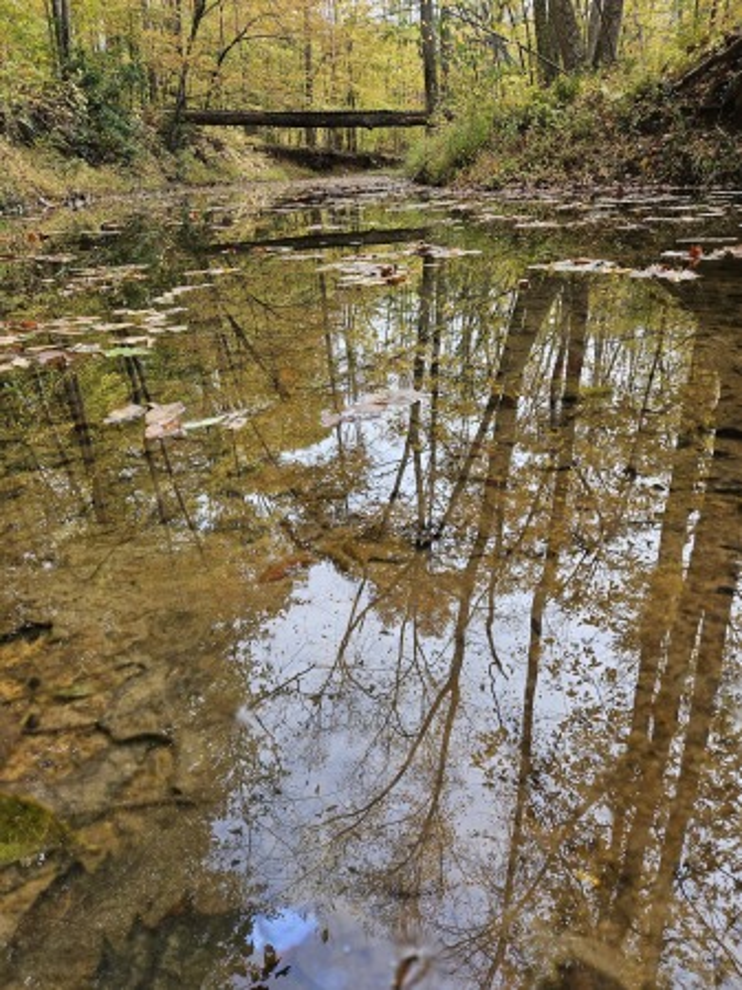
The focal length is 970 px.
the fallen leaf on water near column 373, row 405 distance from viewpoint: 1.506 m.
